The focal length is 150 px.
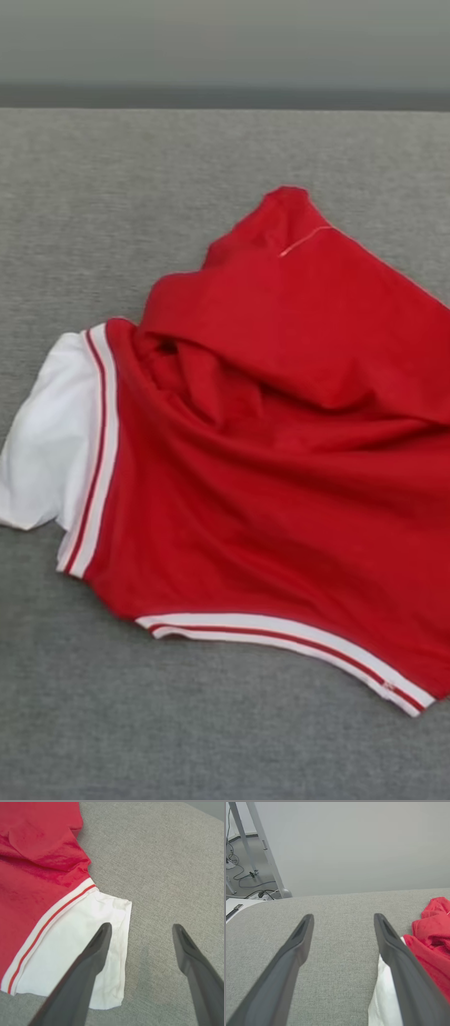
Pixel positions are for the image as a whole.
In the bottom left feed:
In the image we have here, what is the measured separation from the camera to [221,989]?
0.185ft

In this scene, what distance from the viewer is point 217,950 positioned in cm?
18.2

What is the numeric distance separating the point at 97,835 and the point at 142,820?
80mm

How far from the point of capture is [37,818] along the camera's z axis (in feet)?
0.748

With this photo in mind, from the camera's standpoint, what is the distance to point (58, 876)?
0.699 ft

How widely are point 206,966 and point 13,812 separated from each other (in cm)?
30.0

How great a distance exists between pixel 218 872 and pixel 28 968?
289 mm

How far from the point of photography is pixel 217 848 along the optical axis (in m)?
0.231

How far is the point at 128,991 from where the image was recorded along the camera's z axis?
17.9cm

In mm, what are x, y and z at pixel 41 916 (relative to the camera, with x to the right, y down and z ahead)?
(-85, 3, 199)

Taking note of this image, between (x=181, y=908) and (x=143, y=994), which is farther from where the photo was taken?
(x=181, y=908)

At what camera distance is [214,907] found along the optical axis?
0.648 feet

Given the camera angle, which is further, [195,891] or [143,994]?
[195,891]

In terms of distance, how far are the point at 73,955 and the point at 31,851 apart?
0.141 meters

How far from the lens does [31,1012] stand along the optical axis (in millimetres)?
187

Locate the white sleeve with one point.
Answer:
(87, 936)

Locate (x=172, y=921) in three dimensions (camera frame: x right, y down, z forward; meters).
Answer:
(0.079, 0.010, 0.194)

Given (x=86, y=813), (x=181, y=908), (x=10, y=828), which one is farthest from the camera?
(x=86, y=813)
